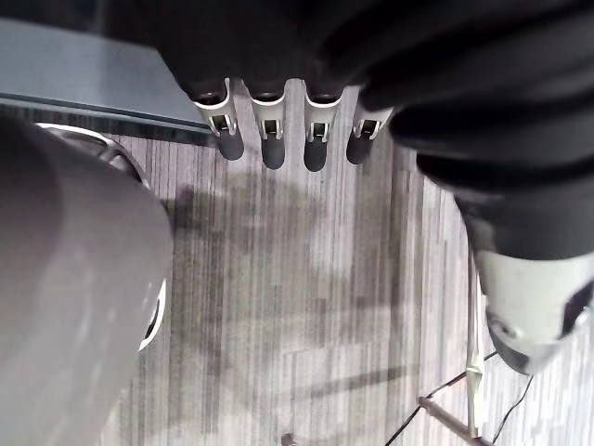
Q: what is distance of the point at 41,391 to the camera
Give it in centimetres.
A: 8.7
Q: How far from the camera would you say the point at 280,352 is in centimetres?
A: 63.3
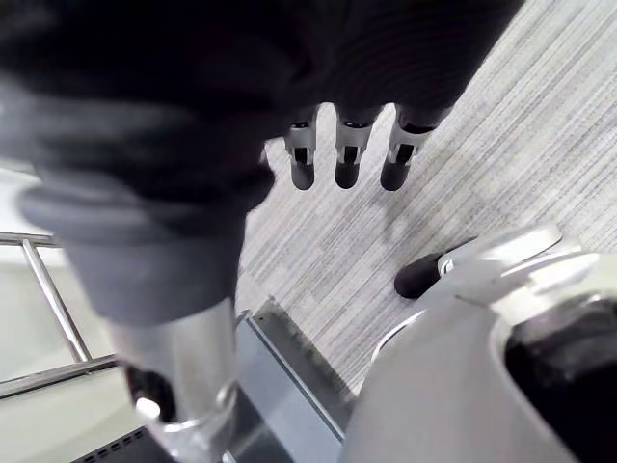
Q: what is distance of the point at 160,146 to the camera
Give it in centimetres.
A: 4.7
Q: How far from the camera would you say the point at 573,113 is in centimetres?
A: 48.6
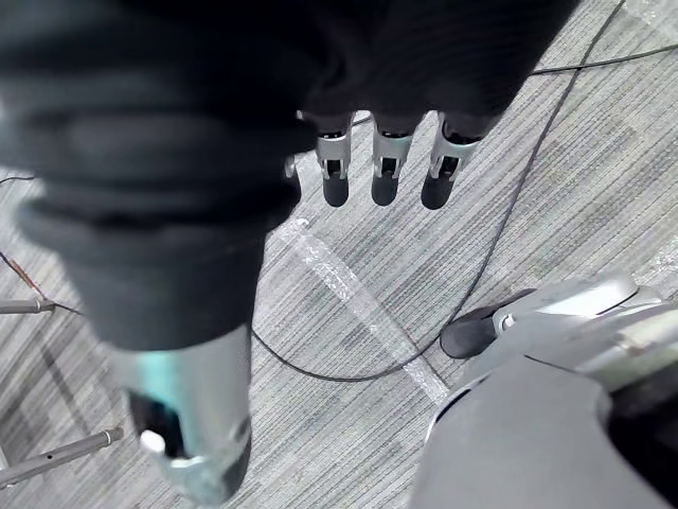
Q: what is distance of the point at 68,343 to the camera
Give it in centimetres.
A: 86.5
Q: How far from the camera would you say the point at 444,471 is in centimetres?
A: 13.2
